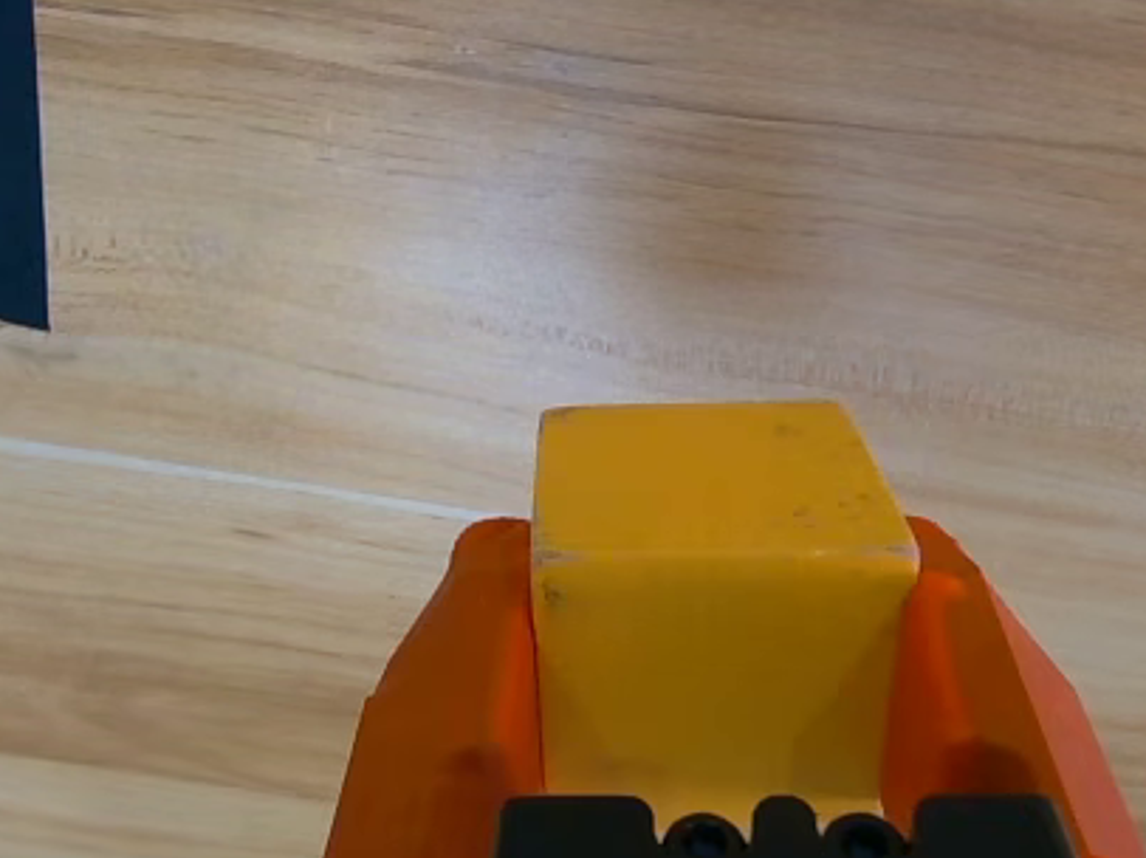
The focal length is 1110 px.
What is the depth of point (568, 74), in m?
0.221
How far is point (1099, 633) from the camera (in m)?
0.268
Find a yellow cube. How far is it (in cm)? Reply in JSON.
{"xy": [724, 548], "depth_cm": 12.2}
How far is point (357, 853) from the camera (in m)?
0.092
